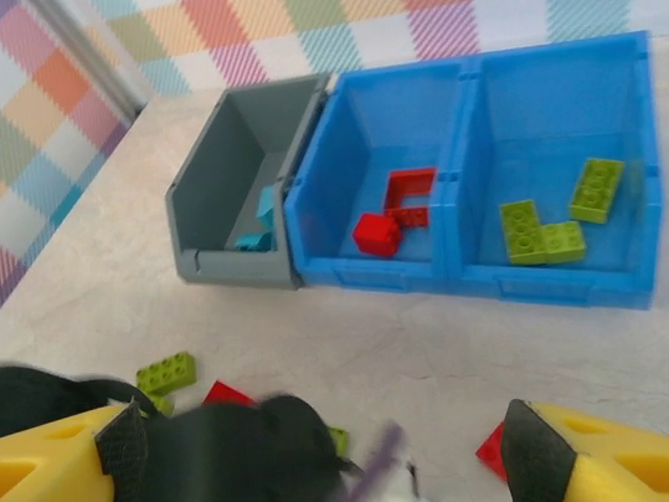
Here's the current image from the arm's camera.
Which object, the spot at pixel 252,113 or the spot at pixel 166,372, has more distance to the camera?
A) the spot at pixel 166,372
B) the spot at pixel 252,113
B
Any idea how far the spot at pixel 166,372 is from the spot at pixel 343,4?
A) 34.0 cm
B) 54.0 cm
B
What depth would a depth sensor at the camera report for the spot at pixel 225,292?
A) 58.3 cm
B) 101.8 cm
A
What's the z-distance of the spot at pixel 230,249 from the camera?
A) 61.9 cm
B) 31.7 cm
A
